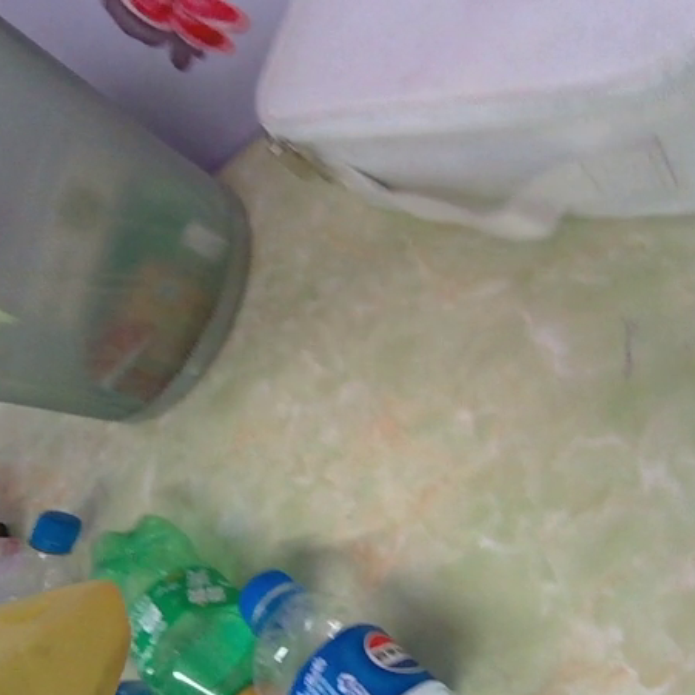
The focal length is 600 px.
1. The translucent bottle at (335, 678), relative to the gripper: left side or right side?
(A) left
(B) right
(A)
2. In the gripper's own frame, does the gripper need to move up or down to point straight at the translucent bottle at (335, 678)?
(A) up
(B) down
(B)
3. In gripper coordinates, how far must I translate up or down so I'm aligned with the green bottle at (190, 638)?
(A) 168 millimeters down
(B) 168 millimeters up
(A)
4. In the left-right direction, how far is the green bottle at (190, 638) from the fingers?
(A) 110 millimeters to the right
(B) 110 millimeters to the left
(B)
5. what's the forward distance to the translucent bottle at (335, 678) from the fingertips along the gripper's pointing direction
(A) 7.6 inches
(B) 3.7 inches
(B)
